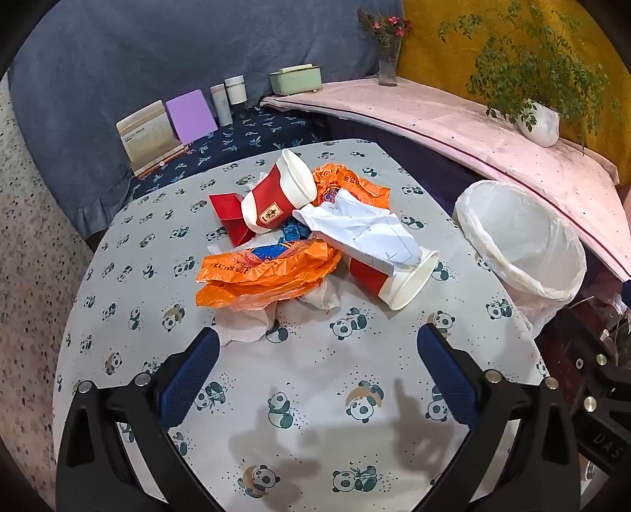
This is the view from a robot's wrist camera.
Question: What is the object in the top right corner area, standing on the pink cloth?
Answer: A leafy plant in a white pot

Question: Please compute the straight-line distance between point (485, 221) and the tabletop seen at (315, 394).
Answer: 42.9 cm

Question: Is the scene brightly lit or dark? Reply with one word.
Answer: Bright

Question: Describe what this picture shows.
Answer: A robot gripper reaches toward a pile of crumpled wrappers, paper and red and white paper cups on a table with a panda-patterned cover, with a lined bin to the right and plants and small items behind.

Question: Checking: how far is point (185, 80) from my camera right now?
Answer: 67.7 cm

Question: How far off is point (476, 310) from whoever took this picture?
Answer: 20.9 cm

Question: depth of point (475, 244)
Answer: 25.9 cm

